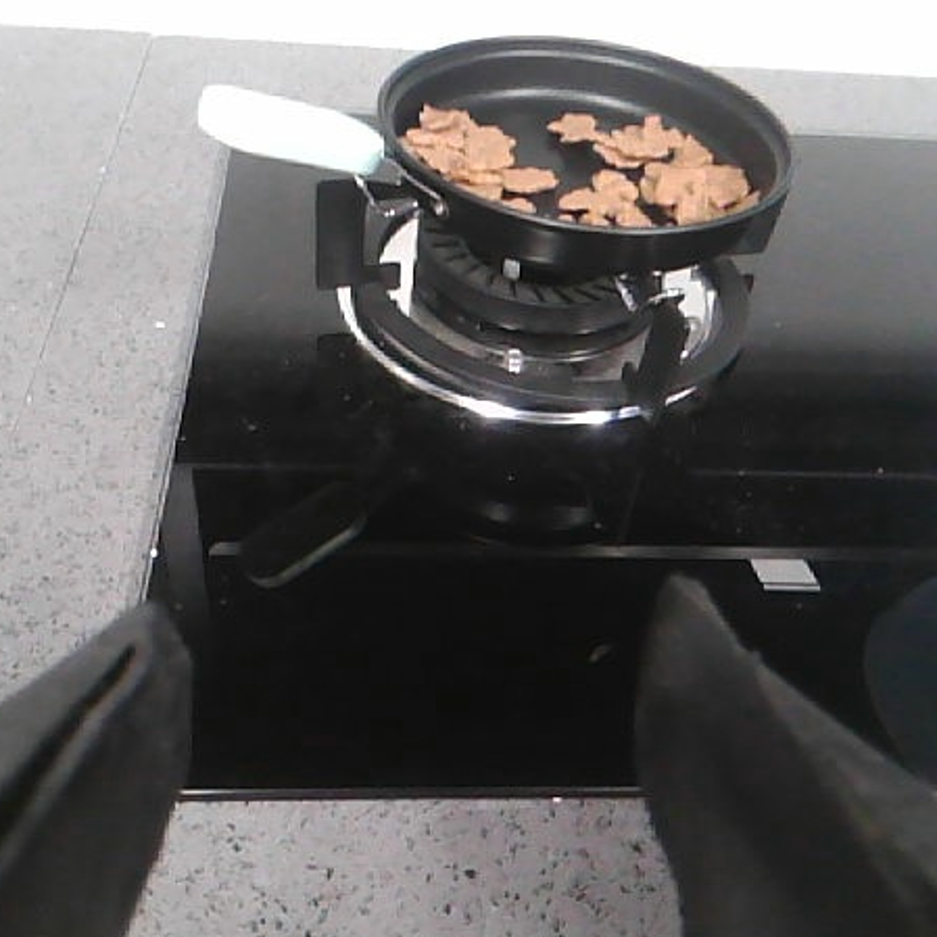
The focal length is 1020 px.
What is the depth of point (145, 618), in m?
0.105
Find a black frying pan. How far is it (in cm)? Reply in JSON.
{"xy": [516, 84], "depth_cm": 46.0}
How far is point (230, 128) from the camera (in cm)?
32.0
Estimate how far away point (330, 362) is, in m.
0.425
